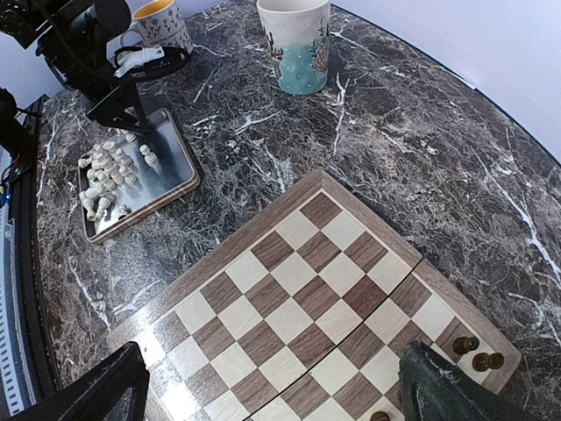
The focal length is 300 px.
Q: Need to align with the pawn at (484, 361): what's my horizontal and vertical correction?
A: You'd go 171 millimetres to the right and 101 millimetres down.
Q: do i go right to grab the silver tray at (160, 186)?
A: no
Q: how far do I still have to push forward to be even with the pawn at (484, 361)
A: 49 millimetres or so.
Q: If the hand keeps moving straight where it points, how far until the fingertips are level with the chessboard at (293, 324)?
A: It's 114 millimetres.
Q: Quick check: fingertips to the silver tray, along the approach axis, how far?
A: Around 280 millimetres forward.
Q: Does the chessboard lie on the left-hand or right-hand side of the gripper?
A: Right!
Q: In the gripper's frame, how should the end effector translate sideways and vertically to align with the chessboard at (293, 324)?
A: The in-plane displacement from the gripper axis to the chessboard at (293, 324) amounts to 16 millimetres to the right and 102 millimetres down.
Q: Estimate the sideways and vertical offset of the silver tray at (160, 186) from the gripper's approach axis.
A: Aligning the claw with the silver tray at (160, 186) in the gripper frame takes 144 millimetres to the left and 42 millimetres down.
